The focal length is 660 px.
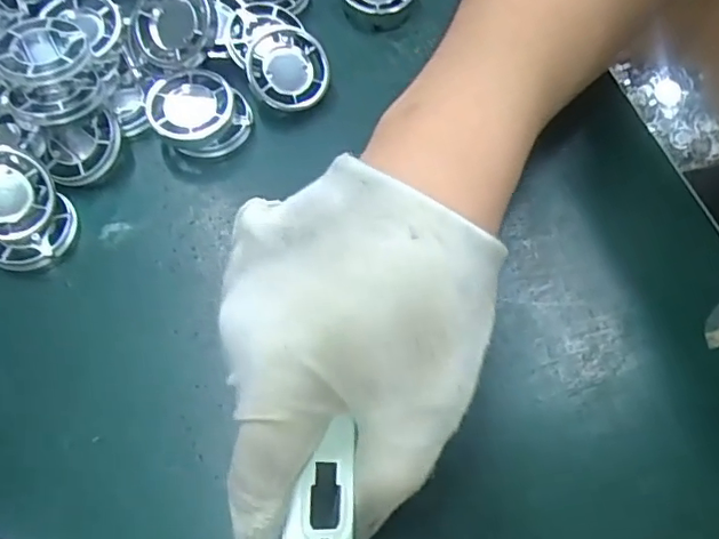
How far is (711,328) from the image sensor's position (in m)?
0.270

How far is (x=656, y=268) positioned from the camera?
28.0 centimetres

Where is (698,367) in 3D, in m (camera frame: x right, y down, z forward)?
(0.134, 0.038, 0.261)

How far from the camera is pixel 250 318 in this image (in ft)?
0.637

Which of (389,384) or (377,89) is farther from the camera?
(377,89)

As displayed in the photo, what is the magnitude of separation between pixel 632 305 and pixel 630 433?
52 mm

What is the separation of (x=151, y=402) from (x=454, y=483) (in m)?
0.120

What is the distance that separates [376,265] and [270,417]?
5.3cm

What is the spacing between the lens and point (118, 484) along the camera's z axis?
241 millimetres

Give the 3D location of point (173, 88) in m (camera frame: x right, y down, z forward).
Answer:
(-0.086, -0.083, 0.306)

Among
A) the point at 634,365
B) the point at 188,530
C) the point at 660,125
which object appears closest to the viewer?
the point at 188,530

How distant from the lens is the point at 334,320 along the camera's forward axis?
18.7cm

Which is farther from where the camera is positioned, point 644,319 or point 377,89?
point 377,89

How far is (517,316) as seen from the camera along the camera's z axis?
10.69 inches

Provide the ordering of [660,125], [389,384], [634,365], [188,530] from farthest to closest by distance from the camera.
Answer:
[660,125]
[634,365]
[188,530]
[389,384]

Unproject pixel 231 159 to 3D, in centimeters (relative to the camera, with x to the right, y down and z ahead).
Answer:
(-5.9, -5.1, 30.7)

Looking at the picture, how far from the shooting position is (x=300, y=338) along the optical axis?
18.5 centimetres

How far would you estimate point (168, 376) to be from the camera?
0.863 ft

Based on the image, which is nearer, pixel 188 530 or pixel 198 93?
pixel 188 530

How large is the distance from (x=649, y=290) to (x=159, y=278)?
203mm

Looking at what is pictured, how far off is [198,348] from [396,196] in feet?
0.371

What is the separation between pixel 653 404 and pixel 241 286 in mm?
165

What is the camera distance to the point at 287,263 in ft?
0.661
